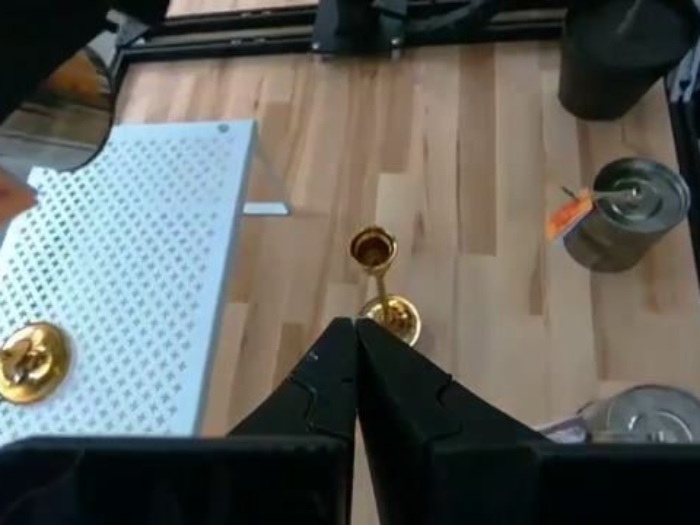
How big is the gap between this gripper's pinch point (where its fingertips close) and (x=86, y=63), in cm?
23.1

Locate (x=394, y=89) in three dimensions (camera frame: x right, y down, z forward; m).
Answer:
(0.057, -0.227, 0.630)

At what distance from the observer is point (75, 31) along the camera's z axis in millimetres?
193

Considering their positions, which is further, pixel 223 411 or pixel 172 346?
pixel 223 411

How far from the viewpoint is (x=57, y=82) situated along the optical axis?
22.4 centimetres

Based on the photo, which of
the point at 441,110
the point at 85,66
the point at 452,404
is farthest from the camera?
the point at 441,110

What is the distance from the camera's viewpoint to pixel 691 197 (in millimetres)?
518

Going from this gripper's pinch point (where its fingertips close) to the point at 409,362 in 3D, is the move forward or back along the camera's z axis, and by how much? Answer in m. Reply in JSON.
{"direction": "back", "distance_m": 0.027}

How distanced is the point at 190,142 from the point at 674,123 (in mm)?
528

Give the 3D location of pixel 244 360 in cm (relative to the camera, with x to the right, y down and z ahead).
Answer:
(-11.5, 10.7, 50.4)

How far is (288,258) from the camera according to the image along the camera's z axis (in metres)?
0.548

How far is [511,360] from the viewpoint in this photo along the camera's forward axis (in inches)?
18.59

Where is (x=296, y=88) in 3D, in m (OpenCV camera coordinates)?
(-0.075, -0.243, 0.655)

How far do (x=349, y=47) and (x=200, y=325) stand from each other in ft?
1.517

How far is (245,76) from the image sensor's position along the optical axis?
0.677 m

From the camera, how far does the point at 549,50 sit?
623 millimetres

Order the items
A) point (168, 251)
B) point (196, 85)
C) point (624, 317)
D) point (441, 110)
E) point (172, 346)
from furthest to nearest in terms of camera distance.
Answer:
point (196, 85)
point (441, 110)
point (624, 317)
point (168, 251)
point (172, 346)

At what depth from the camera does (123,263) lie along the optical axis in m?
0.391

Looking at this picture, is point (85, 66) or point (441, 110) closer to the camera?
point (85, 66)

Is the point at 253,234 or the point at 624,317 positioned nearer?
the point at 624,317

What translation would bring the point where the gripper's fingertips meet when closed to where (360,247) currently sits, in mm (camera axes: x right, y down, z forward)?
(6, -31, 223)

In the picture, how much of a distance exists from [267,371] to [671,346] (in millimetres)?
388

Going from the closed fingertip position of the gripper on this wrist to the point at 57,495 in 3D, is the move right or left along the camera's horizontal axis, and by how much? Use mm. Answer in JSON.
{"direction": "left", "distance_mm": 23}

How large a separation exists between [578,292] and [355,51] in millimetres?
419

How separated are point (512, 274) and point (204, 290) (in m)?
0.316

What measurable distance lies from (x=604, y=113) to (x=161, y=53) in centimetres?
61.6

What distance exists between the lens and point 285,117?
636 millimetres
